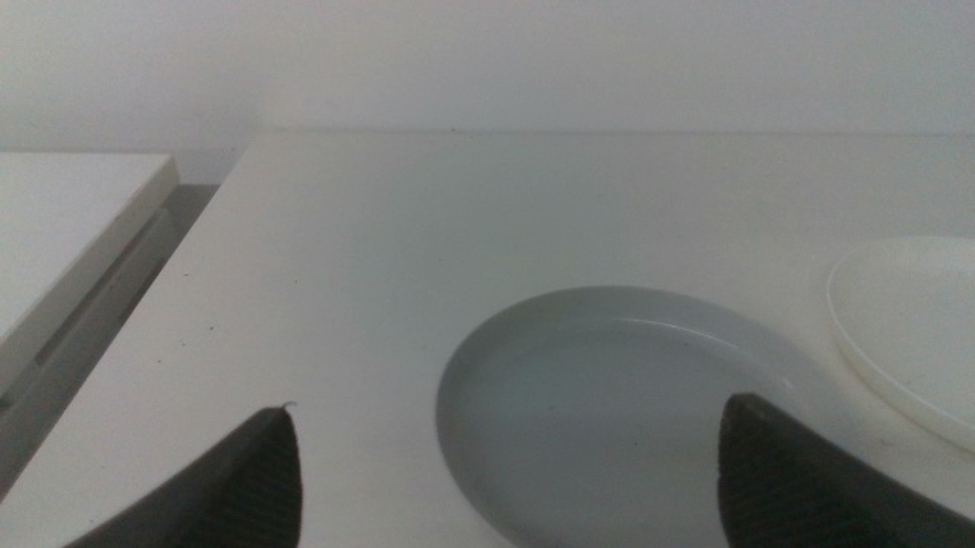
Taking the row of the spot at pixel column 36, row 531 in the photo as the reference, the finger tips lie above it.
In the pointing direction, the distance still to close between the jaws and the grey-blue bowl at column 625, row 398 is 7.3 inches.
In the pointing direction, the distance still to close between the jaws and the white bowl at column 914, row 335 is 9.0 inches.
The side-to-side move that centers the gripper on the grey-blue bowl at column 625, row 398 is 2.4 inches to the right.
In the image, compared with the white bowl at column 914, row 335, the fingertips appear lower.
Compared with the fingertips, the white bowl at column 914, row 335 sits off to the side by 8.9 inches to the right.
